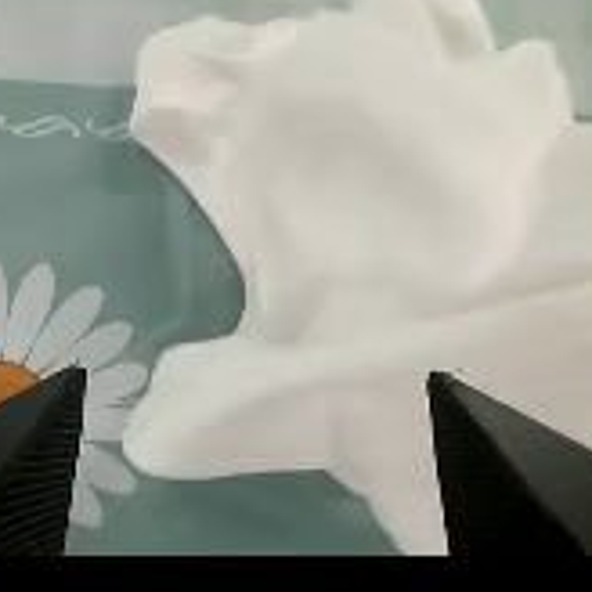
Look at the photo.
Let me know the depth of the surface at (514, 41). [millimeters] The surface at (514, 41) sits about 436 millimeters away.
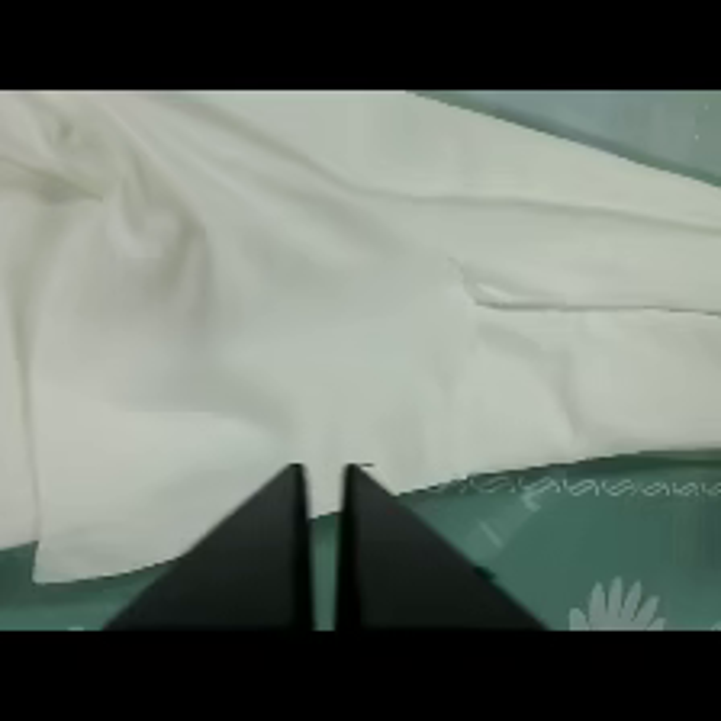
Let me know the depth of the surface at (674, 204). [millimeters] The surface at (674, 204) sits about 432 millimeters away.
